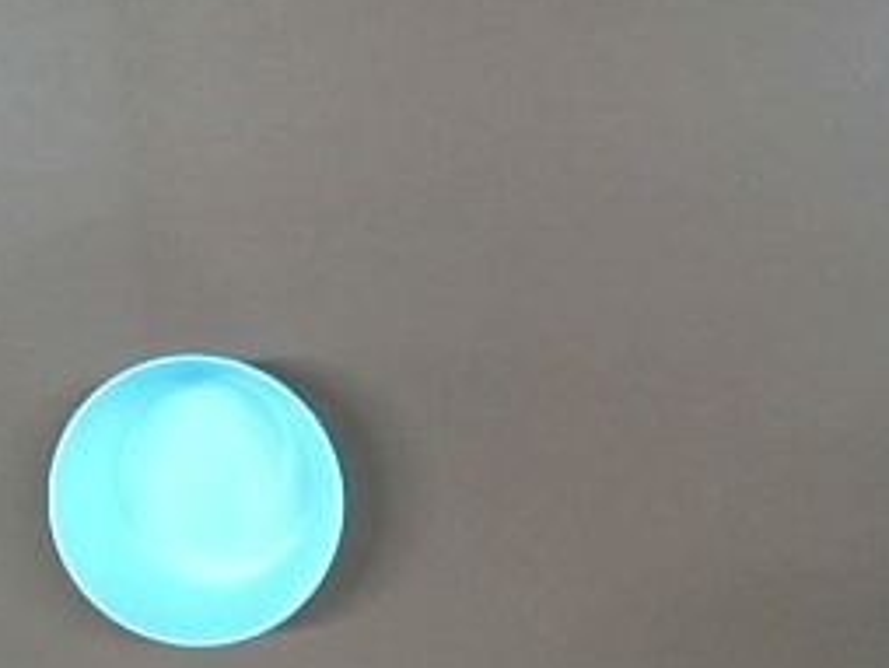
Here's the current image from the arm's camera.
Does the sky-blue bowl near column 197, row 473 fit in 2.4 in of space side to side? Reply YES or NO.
NO

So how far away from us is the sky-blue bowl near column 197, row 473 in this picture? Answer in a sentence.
Measured from the camera, the sky-blue bowl near column 197, row 473 is 583 mm away.

